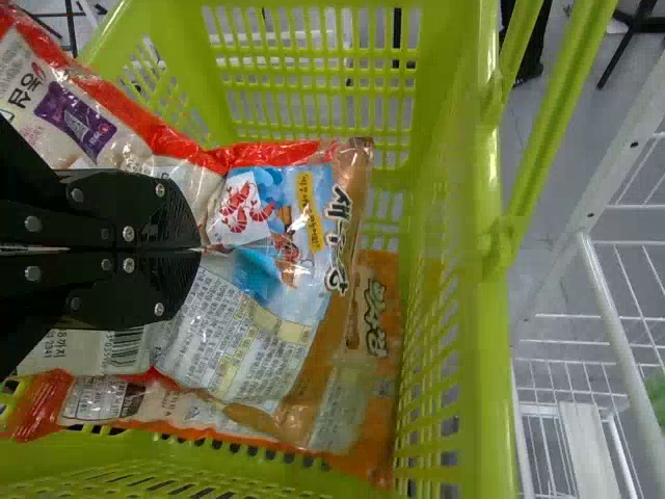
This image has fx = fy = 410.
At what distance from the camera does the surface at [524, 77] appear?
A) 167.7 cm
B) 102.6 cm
A) 167.7 cm
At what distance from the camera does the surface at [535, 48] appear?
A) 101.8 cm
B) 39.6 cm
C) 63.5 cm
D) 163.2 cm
D) 163.2 cm
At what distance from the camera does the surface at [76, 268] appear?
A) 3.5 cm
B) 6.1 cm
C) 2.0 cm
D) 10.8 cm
D) 10.8 cm
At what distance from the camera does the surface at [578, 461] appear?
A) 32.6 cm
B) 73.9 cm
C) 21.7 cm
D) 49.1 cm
D) 49.1 cm
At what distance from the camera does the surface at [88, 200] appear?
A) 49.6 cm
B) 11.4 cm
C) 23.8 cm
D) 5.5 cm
B) 11.4 cm
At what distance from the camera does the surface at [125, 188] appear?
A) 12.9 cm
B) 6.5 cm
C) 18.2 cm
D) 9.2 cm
A) 12.9 cm
